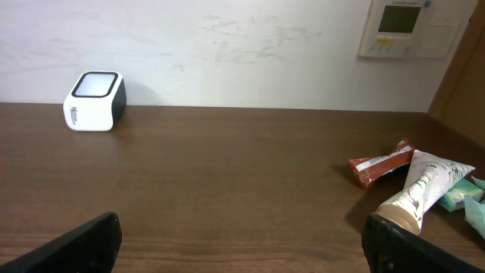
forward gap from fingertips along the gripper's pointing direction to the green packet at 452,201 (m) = 0.195
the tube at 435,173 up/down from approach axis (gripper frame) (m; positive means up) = -0.109
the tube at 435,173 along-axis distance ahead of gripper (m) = 0.205
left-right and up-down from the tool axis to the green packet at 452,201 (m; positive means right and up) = 0.287, -0.148
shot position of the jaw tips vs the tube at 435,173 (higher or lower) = lower
